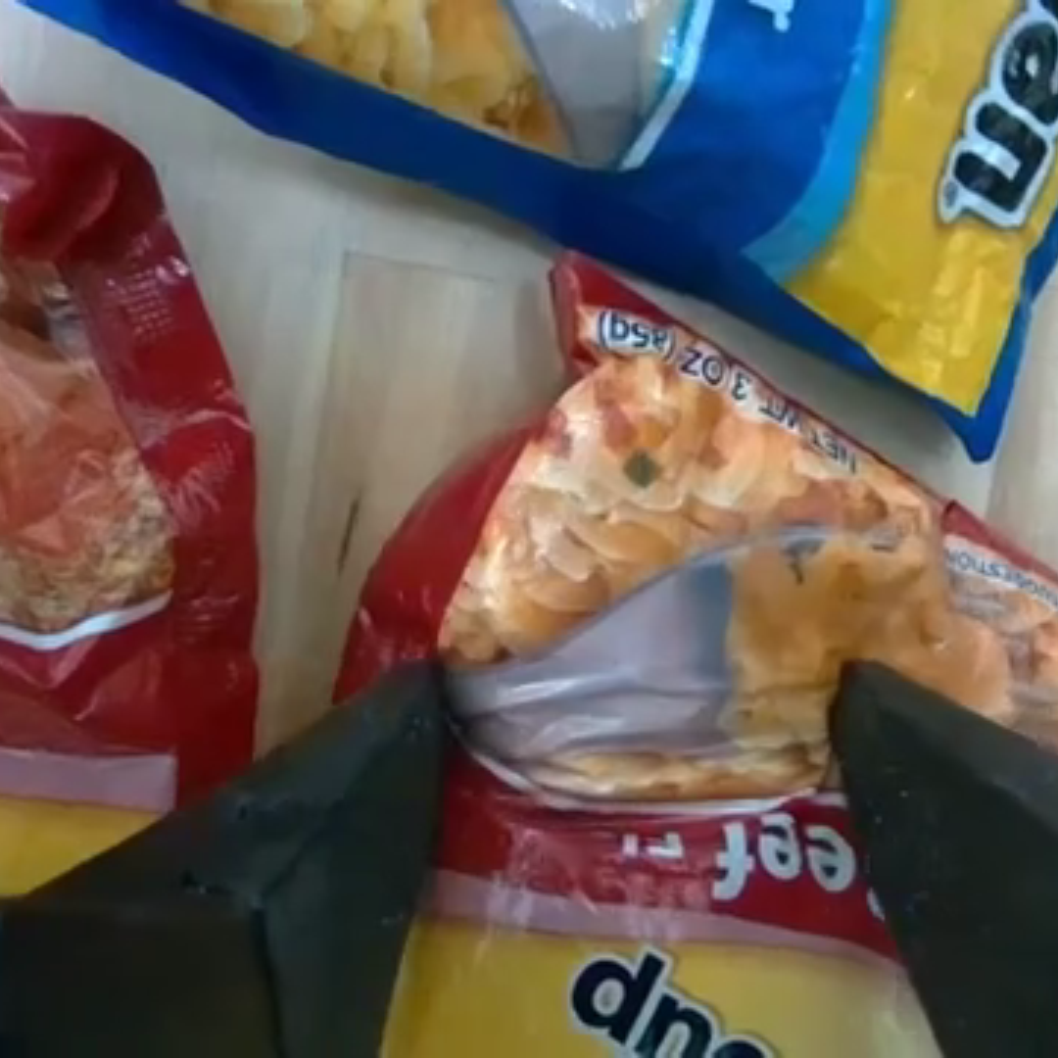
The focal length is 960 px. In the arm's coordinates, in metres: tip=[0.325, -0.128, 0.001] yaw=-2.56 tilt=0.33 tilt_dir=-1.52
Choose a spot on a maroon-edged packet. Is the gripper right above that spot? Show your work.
Maroon-edged packet: at (783, 636)
Going straight down, the gripper lands at: (640, 704)
Gap right in the picture: about 0.010 m
Gap up in the picture: about 0.010 m
Picture right, in the arm's axes = (cos(yaw), sin(yaw)) = (cos(-2.56), sin(-2.56)) = (-0.836, -0.549)
Picture up, in the arm's axes = (-sin(yaw), cos(yaw)) = (0.549, -0.836)
Move = gap right * picture right + gap up * picture up = 0.010 * (-0.836, -0.549) + 0.010 * (0.549, -0.836) = (-0.003, -0.014) m
Goal = tip + move = (0.325, -0.128) + (-0.003, -0.014) = (0.322, -0.142) m
Length of the move = sqrt((-0.003)^2 + (-0.014)^2) = 0.014 m
Lined up (within 0.02 m)? 0.014 < 0.02, so yes
